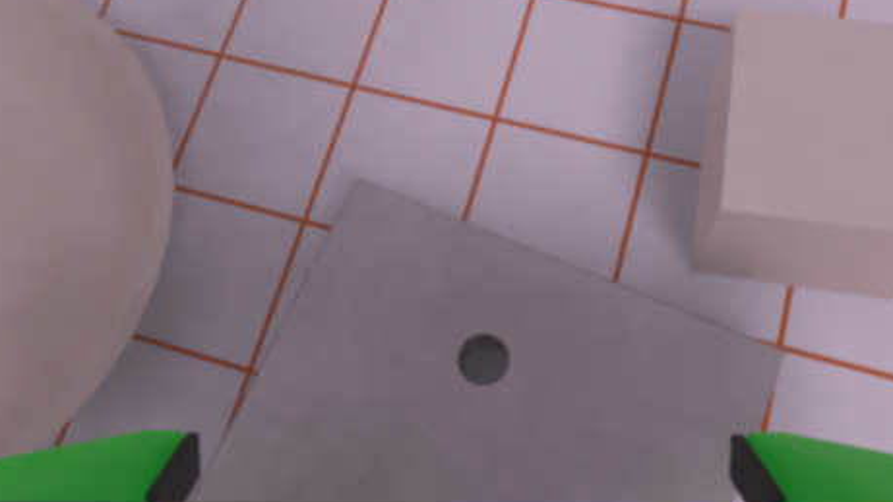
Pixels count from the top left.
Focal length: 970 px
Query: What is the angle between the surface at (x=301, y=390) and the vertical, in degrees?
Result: 90°
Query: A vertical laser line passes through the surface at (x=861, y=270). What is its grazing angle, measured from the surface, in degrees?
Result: 0°
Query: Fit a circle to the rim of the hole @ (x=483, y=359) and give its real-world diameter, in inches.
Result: 0.3 inches
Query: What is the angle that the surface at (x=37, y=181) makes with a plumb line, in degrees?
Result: 90°
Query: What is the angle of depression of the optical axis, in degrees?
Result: 72°
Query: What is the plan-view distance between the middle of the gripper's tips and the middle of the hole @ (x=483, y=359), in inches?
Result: 0.7 inches
